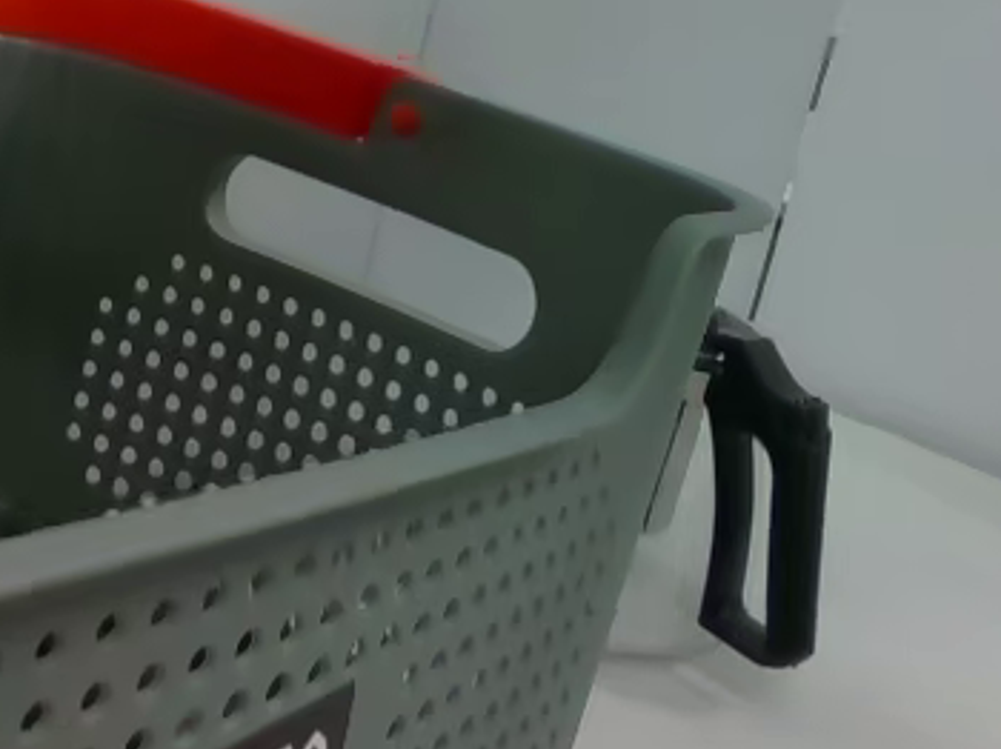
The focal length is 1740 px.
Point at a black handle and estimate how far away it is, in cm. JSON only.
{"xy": [762, 404], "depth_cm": 58.3}
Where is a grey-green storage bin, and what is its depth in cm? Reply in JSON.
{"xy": [273, 633], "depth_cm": 27.2}
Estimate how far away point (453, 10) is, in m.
0.714
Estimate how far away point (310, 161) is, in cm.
49.1
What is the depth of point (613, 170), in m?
0.440
